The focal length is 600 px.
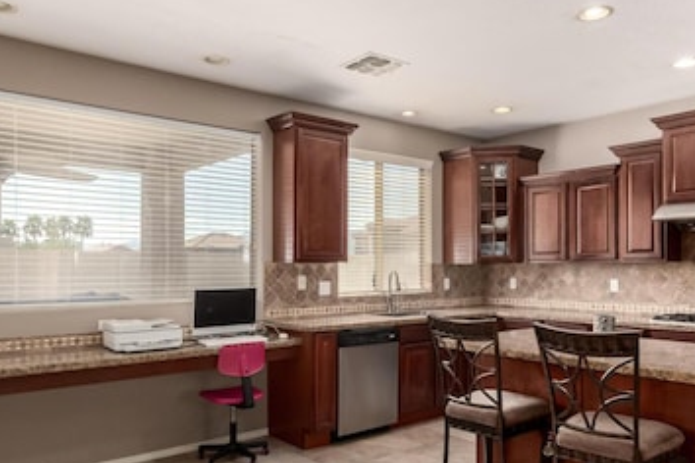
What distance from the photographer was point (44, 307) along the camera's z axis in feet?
13.0

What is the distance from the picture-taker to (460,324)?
3061 mm

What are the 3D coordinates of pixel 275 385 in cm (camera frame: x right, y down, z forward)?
(-57, 125, 482)

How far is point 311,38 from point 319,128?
1.17 m

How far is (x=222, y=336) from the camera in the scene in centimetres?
451

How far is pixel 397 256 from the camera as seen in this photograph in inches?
239

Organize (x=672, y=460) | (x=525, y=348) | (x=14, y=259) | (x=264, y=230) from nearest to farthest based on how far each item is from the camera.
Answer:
(x=672, y=460) < (x=525, y=348) < (x=14, y=259) < (x=264, y=230)

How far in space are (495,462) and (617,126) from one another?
140 inches

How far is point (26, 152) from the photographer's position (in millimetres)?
4000

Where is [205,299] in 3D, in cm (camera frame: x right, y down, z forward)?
(-104, 51, 445)

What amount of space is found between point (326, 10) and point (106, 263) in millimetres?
2281

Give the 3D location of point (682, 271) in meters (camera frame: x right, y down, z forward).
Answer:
(2.89, 0.35, 5.05)

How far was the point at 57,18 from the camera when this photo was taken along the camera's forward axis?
363 cm

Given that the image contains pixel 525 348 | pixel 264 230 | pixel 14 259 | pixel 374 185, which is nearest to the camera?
pixel 525 348

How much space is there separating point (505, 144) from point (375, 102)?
1.89 m

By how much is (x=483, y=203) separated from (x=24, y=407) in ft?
14.3

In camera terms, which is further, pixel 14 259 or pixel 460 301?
pixel 460 301

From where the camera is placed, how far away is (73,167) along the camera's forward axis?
13.7 ft

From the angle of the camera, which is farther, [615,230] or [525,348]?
[615,230]

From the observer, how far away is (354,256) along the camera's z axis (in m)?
5.73

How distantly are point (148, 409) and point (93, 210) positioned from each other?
4.75ft

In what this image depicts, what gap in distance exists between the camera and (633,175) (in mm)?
5055
